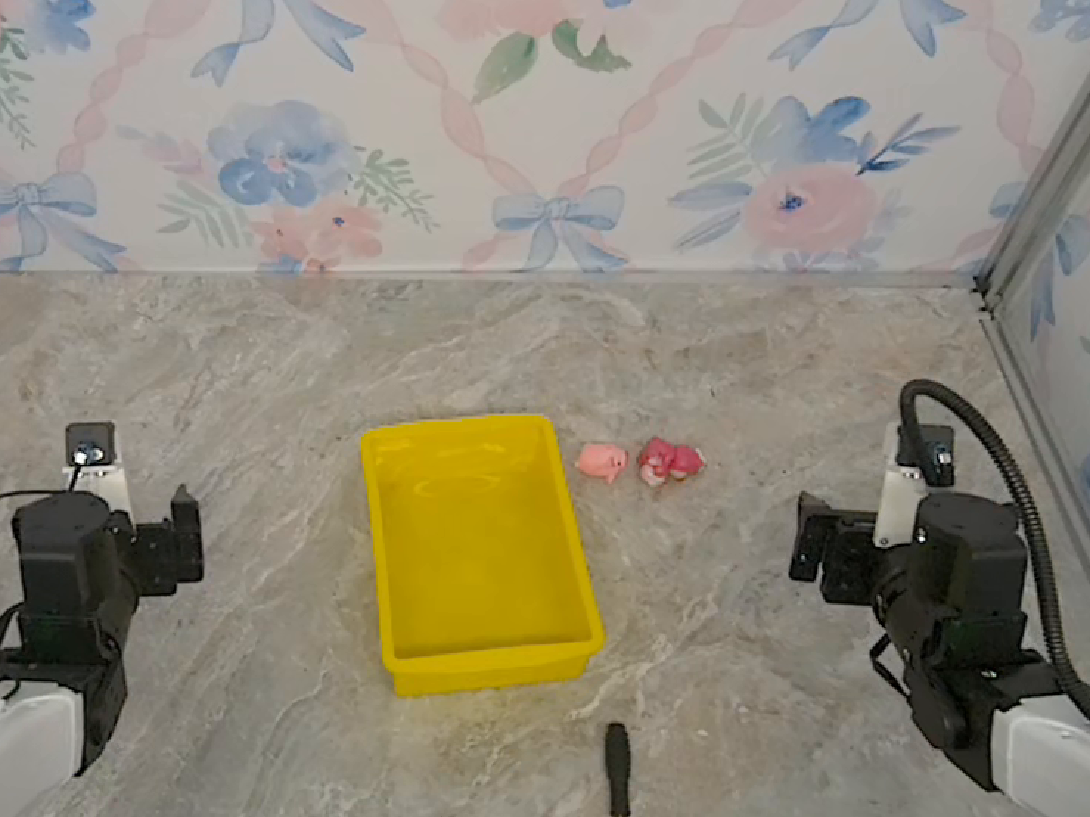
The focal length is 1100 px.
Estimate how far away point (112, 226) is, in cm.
120.9
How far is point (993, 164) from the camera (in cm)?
113.9
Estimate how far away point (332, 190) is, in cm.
117.2
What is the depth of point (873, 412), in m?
1.115
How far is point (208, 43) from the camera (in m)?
1.038
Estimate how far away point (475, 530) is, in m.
0.949
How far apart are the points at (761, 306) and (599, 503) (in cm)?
32.8
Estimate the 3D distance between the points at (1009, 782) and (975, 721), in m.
0.036
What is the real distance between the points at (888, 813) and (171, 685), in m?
0.588
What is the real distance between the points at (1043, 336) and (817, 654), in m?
0.497
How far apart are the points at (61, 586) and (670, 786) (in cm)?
50.5
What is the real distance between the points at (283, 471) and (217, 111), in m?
0.364
